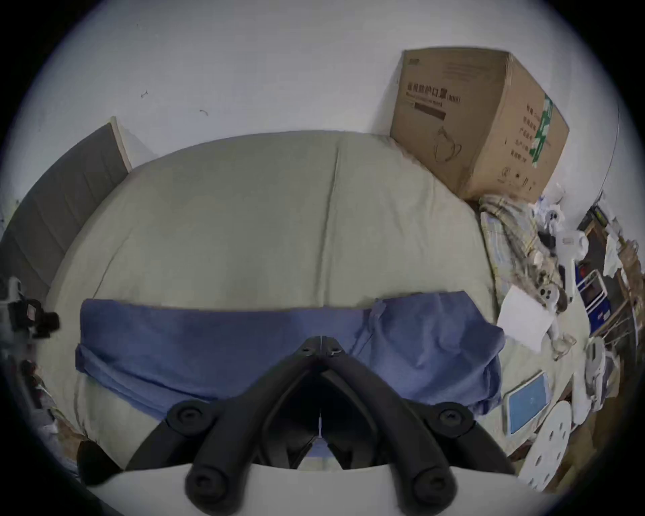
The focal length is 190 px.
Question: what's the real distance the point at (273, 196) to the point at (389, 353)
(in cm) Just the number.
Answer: 35.6

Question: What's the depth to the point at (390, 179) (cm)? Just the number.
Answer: 46.5

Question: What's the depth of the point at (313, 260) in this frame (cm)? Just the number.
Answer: 28.1

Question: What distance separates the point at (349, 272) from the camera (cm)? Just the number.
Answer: 27.0

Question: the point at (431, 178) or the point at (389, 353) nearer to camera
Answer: point at (389, 353)

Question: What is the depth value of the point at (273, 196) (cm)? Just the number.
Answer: 38.3

